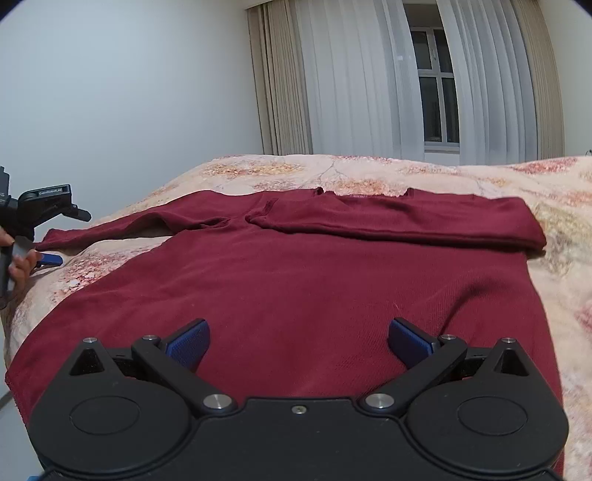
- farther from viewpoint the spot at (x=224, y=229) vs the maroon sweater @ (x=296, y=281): the spot at (x=224, y=229)
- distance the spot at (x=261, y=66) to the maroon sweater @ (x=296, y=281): 305.9 centimeters
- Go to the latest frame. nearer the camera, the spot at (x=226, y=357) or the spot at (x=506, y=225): the spot at (x=226, y=357)
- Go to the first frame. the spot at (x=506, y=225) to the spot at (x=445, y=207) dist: 10.3 centimeters
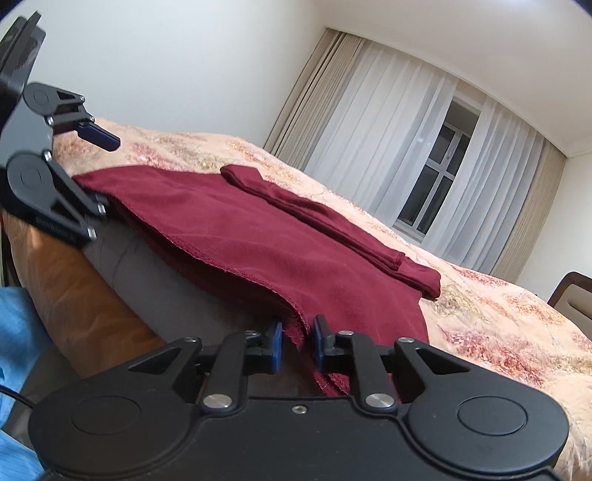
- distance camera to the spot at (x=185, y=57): 138.7 centimeters
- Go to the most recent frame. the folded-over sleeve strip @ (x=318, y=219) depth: 47.5 centimeters
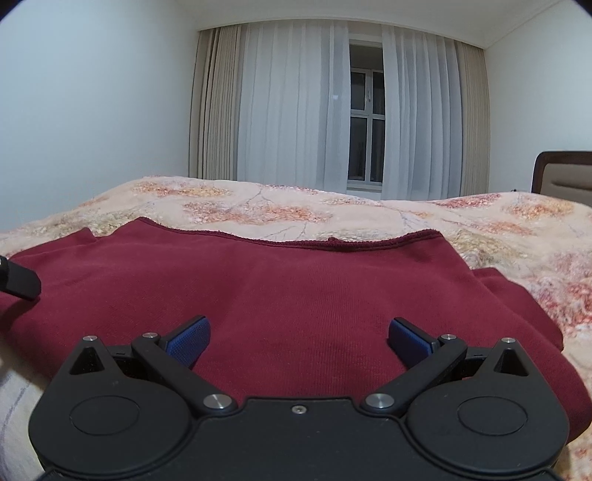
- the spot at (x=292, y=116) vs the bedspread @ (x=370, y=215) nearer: the bedspread @ (x=370, y=215)
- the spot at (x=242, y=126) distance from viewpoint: 261.2 centimeters
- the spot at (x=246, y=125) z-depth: 261.0 centimeters
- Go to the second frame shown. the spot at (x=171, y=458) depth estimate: 3.6 centimeters
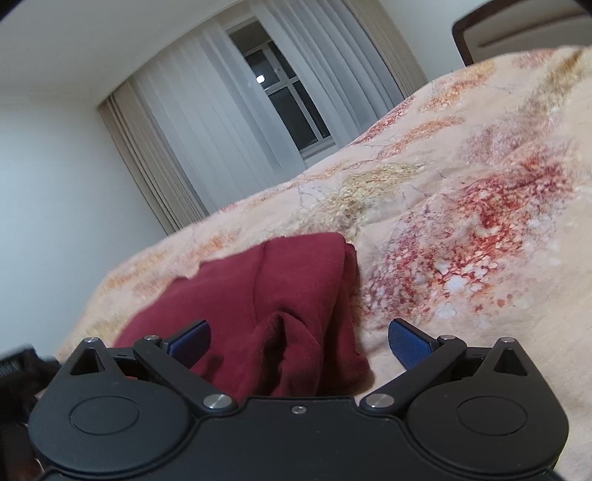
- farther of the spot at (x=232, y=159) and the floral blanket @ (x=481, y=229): the spot at (x=232, y=159)
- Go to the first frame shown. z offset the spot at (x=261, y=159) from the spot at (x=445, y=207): 49.9 centimeters
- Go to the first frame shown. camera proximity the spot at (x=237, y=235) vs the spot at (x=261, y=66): the spot at (x=237, y=235)
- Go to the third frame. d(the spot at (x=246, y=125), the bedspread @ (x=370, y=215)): 251.0 centimeters
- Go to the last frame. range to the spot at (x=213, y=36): 209.8 centimeters
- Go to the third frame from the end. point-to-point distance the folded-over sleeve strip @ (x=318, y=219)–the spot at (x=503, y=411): 44.3 centimeters
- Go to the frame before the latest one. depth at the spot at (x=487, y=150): 231.6 centimeters
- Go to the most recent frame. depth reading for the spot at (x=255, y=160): 263.0 centimeters
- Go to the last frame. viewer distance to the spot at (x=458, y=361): 7.5 centimeters
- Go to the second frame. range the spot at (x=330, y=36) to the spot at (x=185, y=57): 204.1 centimeters
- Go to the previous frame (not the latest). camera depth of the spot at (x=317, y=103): 248.6 centimeters
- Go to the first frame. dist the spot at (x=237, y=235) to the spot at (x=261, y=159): 56.9 centimeters
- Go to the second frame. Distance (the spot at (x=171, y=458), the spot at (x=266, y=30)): 267.6 centimeters
